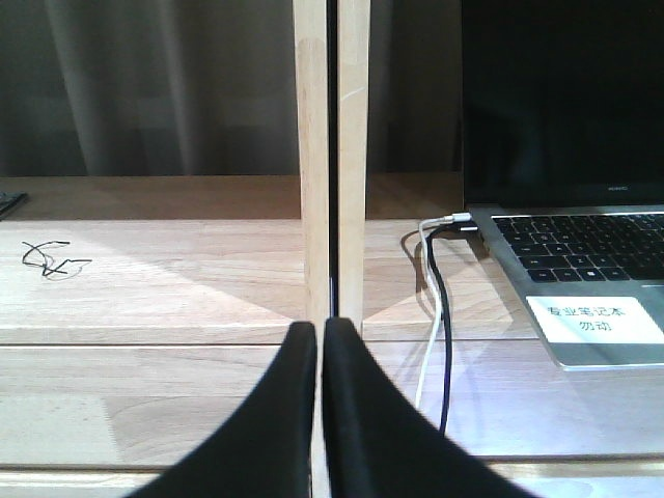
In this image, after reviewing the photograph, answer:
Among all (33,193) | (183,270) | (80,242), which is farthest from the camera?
(33,193)

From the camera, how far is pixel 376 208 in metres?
0.562

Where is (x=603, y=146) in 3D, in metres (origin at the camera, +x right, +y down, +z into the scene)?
(0.286, -0.082, 0.521)

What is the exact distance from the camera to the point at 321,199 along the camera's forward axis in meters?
0.332

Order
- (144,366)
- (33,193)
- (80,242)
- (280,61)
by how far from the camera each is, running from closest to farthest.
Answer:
(144,366)
(80,242)
(33,193)
(280,61)

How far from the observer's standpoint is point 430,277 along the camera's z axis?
16.38 inches

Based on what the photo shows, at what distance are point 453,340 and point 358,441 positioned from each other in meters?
0.338

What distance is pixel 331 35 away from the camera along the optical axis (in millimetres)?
294

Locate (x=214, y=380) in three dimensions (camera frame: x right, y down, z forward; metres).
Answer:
(-0.083, 0.120, 0.407)

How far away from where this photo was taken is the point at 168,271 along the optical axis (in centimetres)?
45.1

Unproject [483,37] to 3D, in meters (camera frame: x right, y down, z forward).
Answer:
(0.162, -0.188, 0.510)

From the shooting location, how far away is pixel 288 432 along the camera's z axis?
0.240 ft

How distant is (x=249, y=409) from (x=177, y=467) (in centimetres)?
1.7

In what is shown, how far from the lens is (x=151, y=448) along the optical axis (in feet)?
1.466

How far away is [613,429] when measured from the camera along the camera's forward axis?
0.433 meters

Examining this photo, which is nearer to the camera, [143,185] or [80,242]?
[80,242]

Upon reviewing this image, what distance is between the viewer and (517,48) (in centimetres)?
51.0

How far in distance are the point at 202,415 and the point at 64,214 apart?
0.281m

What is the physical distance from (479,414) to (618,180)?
284mm

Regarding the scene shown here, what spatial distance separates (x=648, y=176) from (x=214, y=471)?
0.584 m

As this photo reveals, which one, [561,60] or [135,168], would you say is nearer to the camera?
[561,60]

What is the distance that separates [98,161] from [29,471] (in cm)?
41.3

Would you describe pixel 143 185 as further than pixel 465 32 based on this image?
Yes
